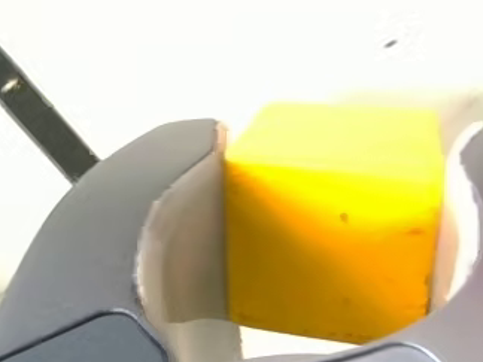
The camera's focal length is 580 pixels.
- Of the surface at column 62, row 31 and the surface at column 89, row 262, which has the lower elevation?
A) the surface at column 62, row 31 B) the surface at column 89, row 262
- A
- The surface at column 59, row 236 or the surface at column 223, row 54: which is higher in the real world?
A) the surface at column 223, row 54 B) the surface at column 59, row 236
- B
